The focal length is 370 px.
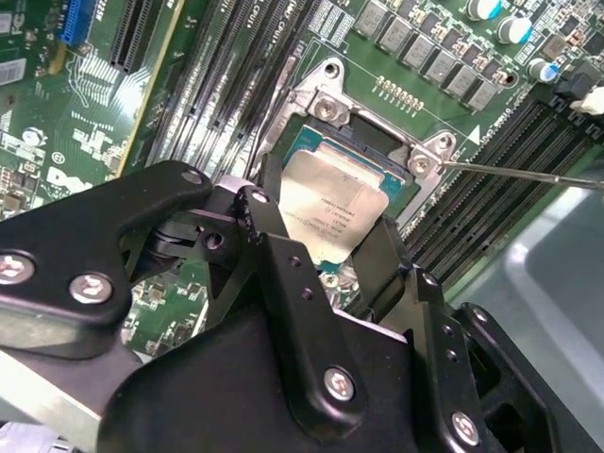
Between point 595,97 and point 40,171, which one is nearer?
point 595,97

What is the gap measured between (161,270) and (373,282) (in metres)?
0.073

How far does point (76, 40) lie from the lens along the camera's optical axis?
0.131 metres

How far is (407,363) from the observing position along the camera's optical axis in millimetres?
85

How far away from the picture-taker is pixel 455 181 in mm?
166

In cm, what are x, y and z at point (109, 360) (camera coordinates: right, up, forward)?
(-3.1, -2.2, 6.1)

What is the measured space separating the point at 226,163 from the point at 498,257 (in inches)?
5.52

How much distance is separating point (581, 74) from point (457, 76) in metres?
0.041

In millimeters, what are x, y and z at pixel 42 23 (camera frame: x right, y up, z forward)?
(-78, 61, 112)

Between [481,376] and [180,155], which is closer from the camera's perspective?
[481,376]

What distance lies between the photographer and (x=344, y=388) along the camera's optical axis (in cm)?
6.1

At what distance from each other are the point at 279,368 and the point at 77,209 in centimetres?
5.0

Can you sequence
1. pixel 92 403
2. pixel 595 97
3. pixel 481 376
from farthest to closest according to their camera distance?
pixel 595 97 > pixel 481 376 > pixel 92 403

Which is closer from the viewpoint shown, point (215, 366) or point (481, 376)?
point (215, 366)

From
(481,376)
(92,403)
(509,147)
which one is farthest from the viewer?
(509,147)

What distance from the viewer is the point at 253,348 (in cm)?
6.9

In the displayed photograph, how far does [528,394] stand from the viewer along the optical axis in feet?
0.294

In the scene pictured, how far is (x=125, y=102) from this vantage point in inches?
5.80

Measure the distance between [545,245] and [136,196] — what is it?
172mm

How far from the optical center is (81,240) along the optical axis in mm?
68

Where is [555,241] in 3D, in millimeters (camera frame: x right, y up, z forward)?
(114, -7, 166)

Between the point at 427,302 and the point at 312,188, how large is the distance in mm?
60

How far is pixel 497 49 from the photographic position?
13.9cm
